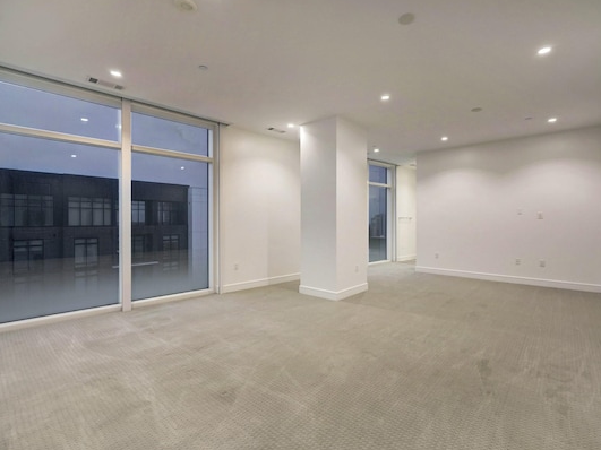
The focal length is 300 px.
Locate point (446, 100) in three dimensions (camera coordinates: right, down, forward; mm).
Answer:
(2024, -1725, 4060)

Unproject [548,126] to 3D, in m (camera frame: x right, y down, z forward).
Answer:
(4.39, -1.75, 5.09)

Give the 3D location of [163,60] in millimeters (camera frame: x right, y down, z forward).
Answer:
(-1421, -1725, 3257)

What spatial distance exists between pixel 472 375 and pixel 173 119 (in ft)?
16.9

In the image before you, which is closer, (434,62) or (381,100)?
(434,62)

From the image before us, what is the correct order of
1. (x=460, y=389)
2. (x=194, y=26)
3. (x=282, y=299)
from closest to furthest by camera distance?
(x=460, y=389), (x=194, y=26), (x=282, y=299)

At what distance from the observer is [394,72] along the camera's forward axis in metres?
3.34

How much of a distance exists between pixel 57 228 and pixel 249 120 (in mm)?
3078

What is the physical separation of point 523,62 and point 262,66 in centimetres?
276

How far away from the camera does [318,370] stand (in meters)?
2.53

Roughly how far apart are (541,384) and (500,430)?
0.80 meters

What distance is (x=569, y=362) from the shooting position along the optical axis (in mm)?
2552

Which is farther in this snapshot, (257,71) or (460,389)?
(257,71)

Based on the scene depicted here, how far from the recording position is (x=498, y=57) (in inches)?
116

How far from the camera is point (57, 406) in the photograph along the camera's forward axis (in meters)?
2.16

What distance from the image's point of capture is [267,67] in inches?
131

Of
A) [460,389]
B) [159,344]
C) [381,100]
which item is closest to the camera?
[460,389]

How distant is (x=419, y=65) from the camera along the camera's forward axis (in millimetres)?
3152

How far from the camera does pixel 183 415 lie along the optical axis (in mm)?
2006

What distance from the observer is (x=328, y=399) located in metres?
2.11

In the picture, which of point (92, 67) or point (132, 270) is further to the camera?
point (132, 270)

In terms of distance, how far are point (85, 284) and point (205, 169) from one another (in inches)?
96.9

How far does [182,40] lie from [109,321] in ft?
11.1
